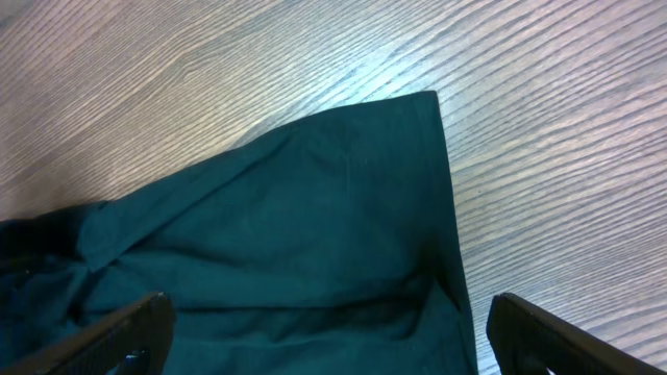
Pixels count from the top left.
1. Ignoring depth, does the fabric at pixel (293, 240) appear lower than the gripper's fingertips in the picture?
no
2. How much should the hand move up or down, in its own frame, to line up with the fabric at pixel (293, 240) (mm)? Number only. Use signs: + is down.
112
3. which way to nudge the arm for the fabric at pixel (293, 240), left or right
left
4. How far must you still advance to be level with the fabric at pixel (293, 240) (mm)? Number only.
203
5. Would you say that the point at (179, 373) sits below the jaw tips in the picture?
yes
